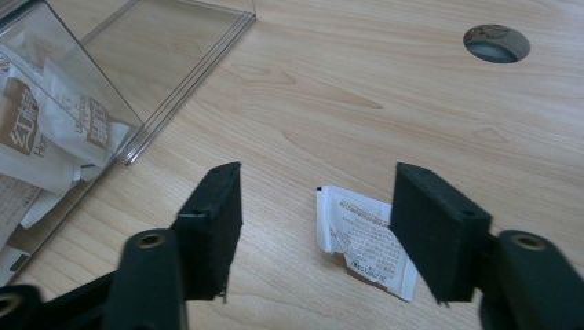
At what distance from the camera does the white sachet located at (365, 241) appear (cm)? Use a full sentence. Measured from the camera, the white sachet located at (365, 241) is 16.5 centimeters away.
